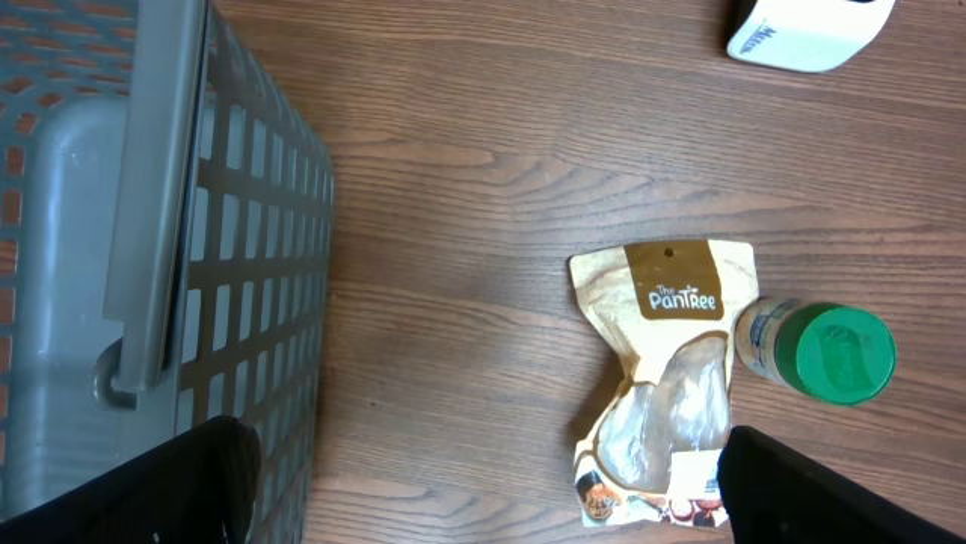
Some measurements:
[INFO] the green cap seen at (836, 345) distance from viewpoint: 320 mm
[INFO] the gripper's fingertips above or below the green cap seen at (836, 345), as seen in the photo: below
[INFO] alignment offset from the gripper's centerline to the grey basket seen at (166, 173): 83 mm to the left / 40 mm up
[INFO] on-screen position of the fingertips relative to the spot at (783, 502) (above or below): above
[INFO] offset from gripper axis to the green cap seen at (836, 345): 232 mm to the right / 111 mm down
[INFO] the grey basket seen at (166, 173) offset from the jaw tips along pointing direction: 55 mm
